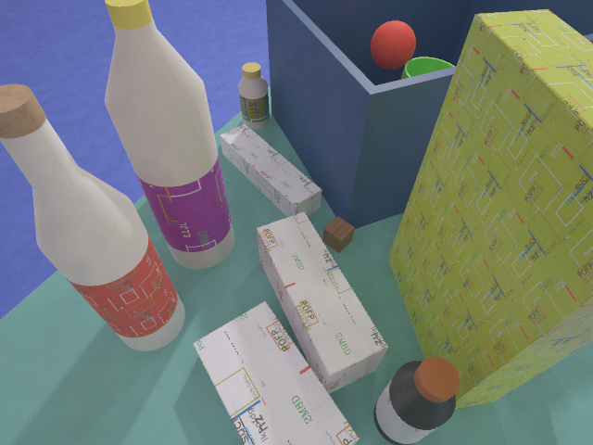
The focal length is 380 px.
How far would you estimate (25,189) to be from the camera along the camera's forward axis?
1.649 meters

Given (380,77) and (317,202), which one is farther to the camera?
(380,77)

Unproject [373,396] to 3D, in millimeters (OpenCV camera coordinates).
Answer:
(82, 184, 403)

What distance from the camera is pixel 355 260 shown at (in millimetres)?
510

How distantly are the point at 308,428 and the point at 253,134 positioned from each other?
16.72 inches

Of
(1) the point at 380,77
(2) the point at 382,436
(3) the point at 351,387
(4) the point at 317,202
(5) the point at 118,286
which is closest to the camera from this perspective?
(5) the point at 118,286

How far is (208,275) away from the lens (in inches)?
19.41

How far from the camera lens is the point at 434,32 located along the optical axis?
70.6 cm

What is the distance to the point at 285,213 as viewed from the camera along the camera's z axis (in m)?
0.553

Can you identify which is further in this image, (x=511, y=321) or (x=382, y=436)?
(x=382, y=436)

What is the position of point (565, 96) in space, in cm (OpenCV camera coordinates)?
(14.4, -6.7, 20.4)

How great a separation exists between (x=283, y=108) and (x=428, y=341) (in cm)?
42.0

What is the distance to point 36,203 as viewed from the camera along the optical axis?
0.267 metres

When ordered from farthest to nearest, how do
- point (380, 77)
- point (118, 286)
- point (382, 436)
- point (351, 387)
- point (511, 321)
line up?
point (380, 77) → point (351, 387) → point (382, 436) → point (118, 286) → point (511, 321)

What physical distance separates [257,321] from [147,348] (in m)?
0.127

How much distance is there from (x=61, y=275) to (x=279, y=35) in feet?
1.450

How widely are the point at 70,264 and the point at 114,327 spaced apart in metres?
0.123

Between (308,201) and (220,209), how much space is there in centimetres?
13.5

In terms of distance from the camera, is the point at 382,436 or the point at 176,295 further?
the point at 176,295

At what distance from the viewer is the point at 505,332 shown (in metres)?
0.276

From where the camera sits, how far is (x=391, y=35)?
54.5cm

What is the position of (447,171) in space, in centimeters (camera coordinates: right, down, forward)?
(13.1, -4.4, 32.9)

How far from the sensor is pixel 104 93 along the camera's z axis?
6.909 feet
